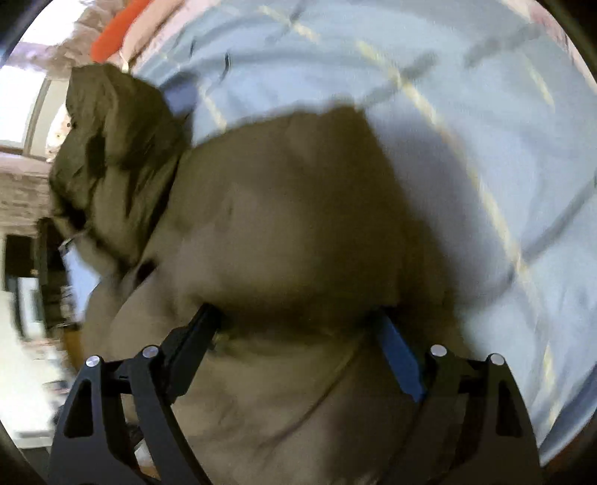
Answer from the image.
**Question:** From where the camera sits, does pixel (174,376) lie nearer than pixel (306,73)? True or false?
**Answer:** True

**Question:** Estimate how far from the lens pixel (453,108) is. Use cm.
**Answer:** ~10.9 cm

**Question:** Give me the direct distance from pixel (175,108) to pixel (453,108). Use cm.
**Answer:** ~31.3 cm

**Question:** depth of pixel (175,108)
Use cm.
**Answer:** ~23.9 cm

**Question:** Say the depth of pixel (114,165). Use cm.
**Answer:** ~15.4 cm

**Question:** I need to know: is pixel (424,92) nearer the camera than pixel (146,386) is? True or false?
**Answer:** False

